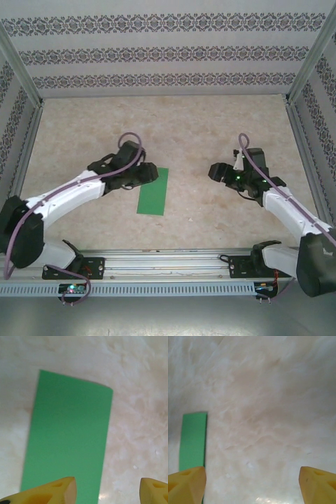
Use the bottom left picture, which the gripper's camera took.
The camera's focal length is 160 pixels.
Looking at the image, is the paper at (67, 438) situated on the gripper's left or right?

Left.

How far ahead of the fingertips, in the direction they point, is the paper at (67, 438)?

0.101 m.

